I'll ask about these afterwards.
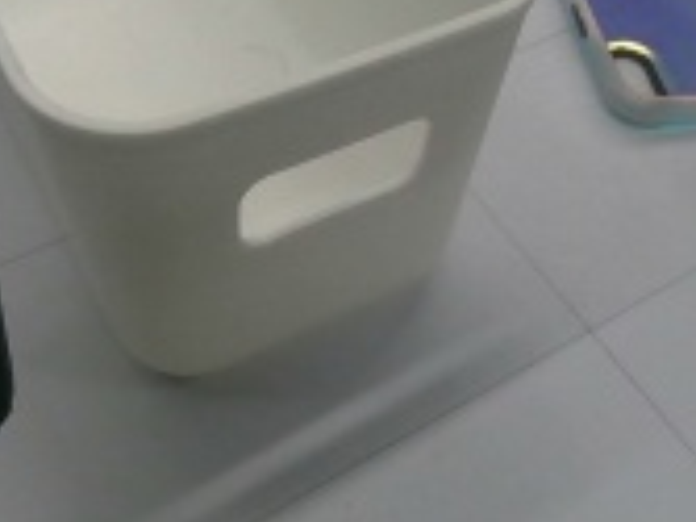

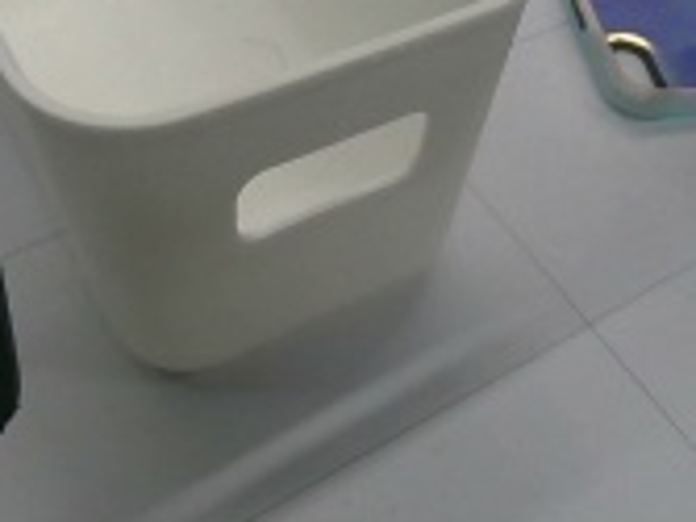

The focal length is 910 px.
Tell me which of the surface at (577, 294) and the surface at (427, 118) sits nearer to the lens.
the surface at (427, 118)
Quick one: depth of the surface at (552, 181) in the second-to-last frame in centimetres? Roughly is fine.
26 centimetres
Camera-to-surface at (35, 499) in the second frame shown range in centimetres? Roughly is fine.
19 centimetres
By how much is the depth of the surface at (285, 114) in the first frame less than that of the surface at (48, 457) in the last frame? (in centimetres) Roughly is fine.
5 centimetres
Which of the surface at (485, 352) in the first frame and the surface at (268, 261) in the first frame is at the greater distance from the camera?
the surface at (485, 352) in the first frame
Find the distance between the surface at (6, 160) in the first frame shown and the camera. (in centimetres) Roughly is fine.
25 centimetres
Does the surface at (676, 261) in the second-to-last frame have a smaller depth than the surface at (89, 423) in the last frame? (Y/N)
N
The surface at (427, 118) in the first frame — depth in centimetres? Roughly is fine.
17 centimetres
